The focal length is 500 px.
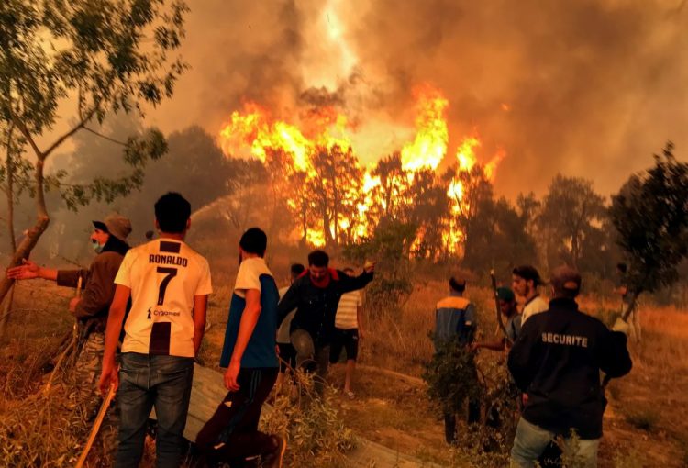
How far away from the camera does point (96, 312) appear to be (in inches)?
160

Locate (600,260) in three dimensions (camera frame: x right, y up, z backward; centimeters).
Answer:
(1827, -186, -3566)

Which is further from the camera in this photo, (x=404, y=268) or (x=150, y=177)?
(x=150, y=177)

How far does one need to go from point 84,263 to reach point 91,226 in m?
15.6

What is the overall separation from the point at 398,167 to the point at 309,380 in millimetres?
37159

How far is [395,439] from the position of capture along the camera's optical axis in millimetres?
6703

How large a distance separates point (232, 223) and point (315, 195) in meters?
11.6

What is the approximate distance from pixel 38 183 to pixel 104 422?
483cm

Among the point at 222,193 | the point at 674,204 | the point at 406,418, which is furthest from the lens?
the point at 222,193

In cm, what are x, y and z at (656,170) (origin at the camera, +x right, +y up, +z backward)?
(353, 72, -566)

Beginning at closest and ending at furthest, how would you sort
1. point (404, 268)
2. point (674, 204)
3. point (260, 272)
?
point (260, 272) → point (674, 204) → point (404, 268)

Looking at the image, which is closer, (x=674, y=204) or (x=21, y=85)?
(x=674, y=204)

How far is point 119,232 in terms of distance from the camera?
4316mm

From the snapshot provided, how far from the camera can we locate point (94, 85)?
878 centimetres

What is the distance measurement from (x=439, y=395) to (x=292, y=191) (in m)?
38.3

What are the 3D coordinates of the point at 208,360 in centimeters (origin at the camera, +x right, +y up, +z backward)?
(-259, -242, -959)

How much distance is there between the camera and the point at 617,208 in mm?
5840

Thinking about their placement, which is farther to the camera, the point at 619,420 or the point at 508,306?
the point at 619,420

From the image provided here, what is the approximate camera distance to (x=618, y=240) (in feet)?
18.8

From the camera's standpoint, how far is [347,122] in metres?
43.0

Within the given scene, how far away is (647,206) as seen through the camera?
5.62 m

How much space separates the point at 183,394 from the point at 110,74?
7408 mm

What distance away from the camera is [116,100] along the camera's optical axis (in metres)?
9.02
